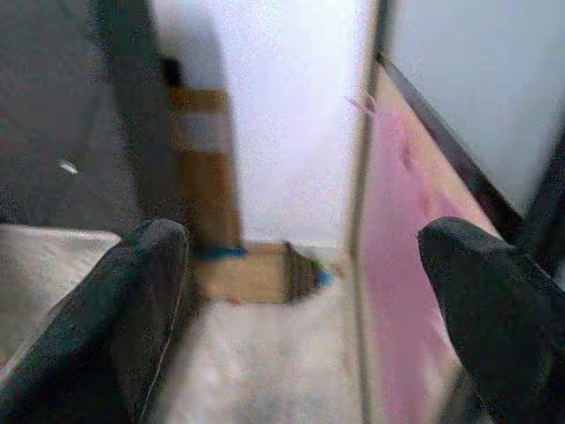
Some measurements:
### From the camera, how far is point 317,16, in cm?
about 84.7 cm

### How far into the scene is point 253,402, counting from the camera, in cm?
about 80.5 cm

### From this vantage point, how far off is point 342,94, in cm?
about 92.4 cm

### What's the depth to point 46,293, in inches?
about 24.3 in

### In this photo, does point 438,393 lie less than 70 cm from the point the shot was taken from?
yep

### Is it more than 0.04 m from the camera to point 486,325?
yep

